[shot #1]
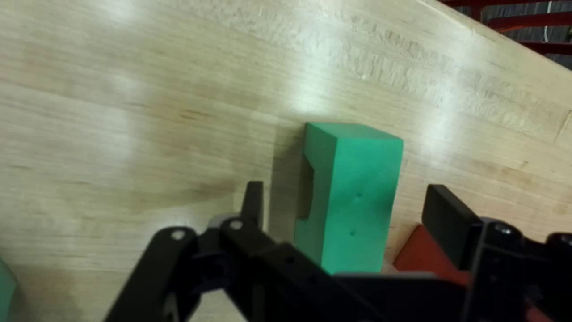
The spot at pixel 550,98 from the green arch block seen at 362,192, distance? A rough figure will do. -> 182 mm.
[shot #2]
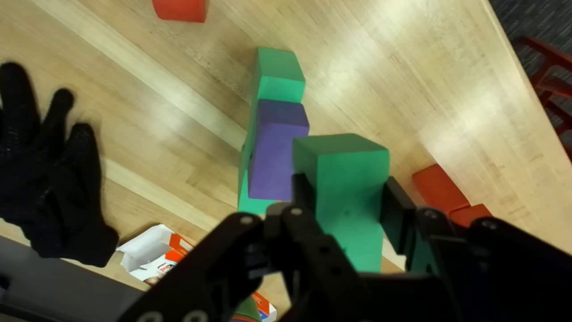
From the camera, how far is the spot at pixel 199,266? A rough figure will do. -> 93 mm.
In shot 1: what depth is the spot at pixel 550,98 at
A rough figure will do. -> 231 mm.
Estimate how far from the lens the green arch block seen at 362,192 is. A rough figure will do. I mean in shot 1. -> 149 mm.
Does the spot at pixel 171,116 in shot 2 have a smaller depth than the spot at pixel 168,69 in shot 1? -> No.
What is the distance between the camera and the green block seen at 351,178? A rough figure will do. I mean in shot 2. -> 151 mm.
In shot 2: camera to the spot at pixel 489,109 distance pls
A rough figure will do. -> 384 mm.
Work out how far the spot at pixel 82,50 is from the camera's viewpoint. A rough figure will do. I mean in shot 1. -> 136 mm.
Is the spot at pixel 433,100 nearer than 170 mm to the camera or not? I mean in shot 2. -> No.
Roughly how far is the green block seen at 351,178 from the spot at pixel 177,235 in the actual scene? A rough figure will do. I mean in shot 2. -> 372 mm.
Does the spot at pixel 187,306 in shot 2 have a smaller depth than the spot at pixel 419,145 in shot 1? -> Yes.
